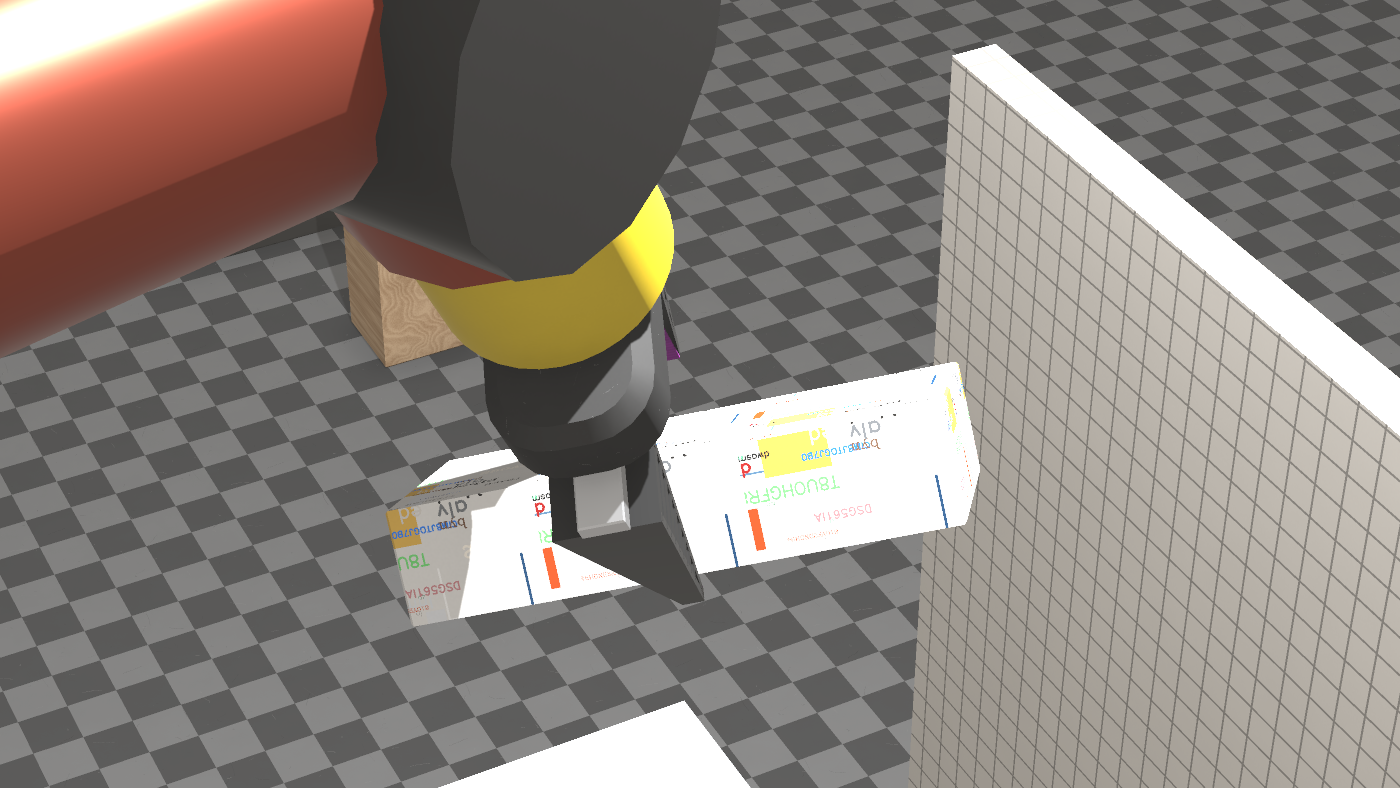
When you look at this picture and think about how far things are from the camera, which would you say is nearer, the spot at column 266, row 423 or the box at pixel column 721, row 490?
the box at pixel column 721, row 490
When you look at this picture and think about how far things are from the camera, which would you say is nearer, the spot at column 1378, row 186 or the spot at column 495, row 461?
the spot at column 495, row 461
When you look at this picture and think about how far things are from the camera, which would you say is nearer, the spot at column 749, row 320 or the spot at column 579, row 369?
the spot at column 579, row 369
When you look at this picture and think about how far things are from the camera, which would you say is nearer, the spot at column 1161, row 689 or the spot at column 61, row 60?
the spot at column 61, row 60
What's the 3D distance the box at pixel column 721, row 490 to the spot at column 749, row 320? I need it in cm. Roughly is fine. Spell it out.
one hundred ninety-three centimetres
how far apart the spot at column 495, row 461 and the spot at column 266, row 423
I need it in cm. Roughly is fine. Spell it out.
one hundred seventy-six centimetres
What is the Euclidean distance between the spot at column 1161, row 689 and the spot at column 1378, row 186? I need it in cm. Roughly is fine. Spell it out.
one hundred ninety-three centimetres
